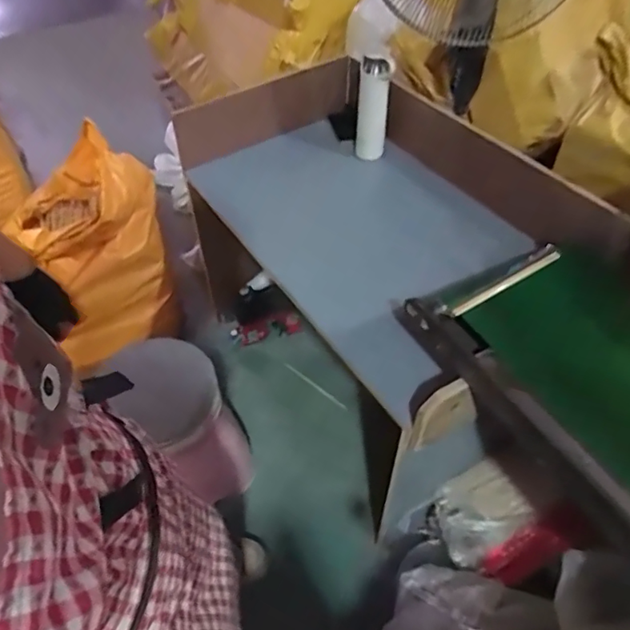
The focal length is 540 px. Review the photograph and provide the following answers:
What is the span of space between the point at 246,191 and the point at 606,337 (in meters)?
0.873

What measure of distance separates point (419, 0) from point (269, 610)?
1.347m

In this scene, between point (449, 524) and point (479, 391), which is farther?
point (449, 524)

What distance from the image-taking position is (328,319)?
1.383m

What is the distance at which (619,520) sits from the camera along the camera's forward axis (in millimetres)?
640

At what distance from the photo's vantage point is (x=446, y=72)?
4.911ft

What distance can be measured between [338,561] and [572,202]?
2.973 ft

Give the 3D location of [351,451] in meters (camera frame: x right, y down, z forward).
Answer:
(0.088, 0.338, 1.325)

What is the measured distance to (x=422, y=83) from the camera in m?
1.555

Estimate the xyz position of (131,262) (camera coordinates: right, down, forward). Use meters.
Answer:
(-0.455, -0.128, 1.319)

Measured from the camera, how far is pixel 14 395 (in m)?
0.241

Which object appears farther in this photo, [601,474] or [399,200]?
[399,200]

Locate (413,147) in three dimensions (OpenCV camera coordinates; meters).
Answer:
(0.231, -0.396, 1.341)

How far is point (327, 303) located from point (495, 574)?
2.334ft

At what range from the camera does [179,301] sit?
1703 millimetres

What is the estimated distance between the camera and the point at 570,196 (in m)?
1.046

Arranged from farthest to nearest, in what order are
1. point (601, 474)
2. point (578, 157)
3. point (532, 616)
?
point (578, 157) → point (532, 616) → point (601, 474)

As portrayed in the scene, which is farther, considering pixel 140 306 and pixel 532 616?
pixel 140 306

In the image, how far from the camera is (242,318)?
5.102ft

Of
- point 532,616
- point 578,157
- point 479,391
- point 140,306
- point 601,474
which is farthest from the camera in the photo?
point 140,306

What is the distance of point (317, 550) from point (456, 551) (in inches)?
14.05

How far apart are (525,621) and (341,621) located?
0.420m

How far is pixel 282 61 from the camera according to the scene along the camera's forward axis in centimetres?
176.4
